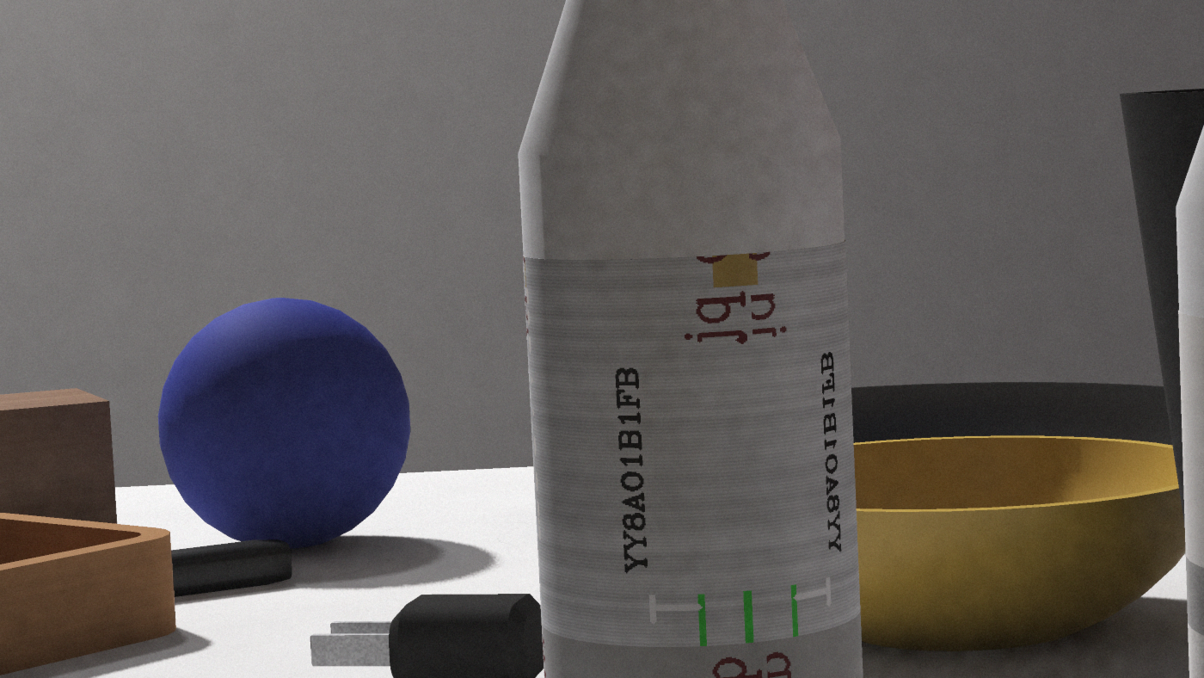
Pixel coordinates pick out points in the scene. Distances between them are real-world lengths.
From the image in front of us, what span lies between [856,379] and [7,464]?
2.955 m

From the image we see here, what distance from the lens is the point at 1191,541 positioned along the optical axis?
36.8 cm

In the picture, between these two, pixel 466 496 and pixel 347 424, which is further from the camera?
pixel 466 496

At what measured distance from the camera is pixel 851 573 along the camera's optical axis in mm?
414

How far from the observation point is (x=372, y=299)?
3.524 metres

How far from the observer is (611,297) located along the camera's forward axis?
0.398 m

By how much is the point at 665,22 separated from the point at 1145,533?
19.3 centimetres

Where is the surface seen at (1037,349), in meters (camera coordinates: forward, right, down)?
(3.714, 0.587, 0.014)

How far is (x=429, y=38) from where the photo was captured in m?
3.513

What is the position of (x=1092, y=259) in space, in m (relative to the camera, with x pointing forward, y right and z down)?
(3.721, 0.662, -0.107)

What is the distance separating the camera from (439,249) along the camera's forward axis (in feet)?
11.602

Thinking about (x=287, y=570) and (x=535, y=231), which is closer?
(x=535, y=231)

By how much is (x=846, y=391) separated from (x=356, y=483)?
1.042 feet

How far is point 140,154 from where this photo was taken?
3.449 metres

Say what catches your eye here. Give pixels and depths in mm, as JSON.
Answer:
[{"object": "bowl", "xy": [1011, 549], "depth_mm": 532}]

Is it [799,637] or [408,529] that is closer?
[799,637]

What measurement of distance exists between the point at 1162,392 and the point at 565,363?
1.474ft

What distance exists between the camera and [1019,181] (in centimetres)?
369.1
